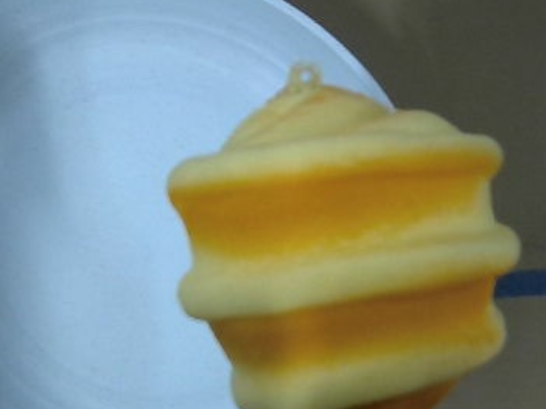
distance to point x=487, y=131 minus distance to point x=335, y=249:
14 cm.
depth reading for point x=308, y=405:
11 cm.
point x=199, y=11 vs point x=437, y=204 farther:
Point x=199, y=11.
